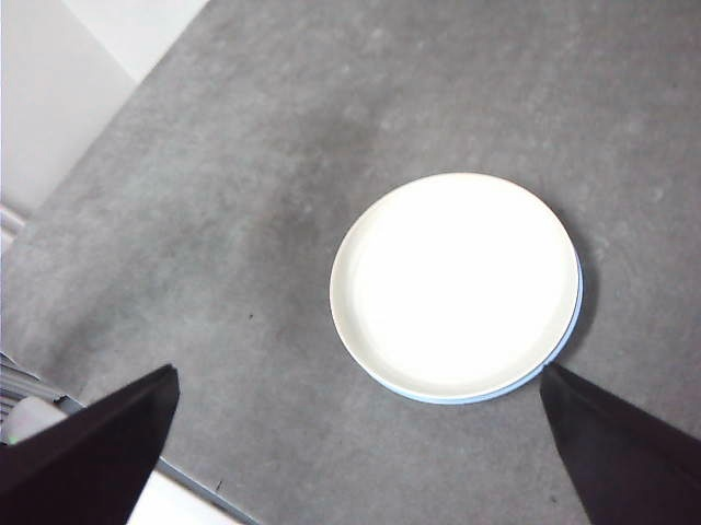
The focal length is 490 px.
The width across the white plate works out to twenty-one centimetres.
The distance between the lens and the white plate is forty-four centimetres.
